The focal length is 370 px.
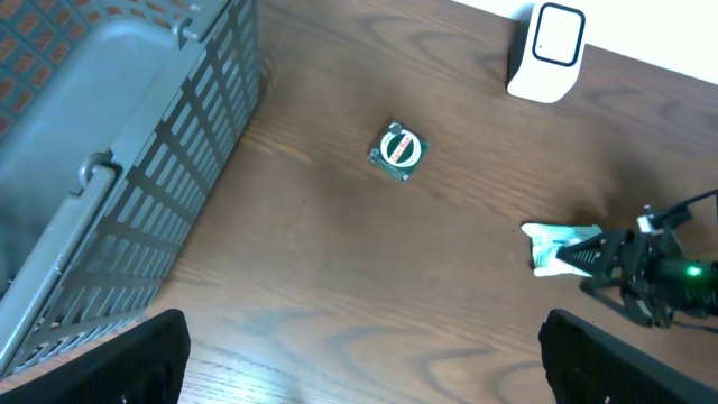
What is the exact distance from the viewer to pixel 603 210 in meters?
0.543

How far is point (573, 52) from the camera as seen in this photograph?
517 mm

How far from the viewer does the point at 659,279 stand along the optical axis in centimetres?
38.0

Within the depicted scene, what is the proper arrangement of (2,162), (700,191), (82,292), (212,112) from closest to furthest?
1. (82,292)
2. (212,112)
3. (2,162)
4. (700,191)

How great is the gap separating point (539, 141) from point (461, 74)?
159mm

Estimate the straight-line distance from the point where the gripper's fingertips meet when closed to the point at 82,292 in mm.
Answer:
226

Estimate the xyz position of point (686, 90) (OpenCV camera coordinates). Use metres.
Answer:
(0.565, -0.196, 0.628)

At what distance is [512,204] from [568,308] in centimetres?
15.9

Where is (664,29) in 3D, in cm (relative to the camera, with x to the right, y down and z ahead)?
(47.4, -27.1, 56.4)

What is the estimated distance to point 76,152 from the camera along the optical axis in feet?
1.437

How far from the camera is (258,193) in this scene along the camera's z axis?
0.477 m

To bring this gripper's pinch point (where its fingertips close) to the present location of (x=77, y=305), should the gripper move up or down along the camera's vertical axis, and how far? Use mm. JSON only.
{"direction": "down", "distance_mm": 34}

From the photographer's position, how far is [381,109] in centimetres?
53.3

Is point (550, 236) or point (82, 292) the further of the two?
point (550, 236)

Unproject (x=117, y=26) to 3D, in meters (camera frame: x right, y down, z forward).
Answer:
(-0.323, -0.233, 0.476)

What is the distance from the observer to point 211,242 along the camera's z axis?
0.453m

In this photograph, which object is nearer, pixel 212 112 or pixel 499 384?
pixel 212 112

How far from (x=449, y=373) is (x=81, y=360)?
458mm

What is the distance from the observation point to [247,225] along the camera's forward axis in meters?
0.465

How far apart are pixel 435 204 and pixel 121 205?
1.242 ft

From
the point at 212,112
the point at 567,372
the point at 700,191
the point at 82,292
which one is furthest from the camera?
the point at 700,191

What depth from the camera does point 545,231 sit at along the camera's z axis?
20.18 inches

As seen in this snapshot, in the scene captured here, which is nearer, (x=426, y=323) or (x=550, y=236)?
(x=426, y=323)

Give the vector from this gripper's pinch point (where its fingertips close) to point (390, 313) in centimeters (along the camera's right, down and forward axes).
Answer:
(3.8, 10.7, 36.8)

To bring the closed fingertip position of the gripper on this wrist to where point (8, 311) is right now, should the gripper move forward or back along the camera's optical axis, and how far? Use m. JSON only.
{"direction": "forward", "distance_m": 0.073}

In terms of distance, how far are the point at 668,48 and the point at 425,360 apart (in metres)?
0.637

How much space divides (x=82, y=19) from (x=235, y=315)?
0.414 meters
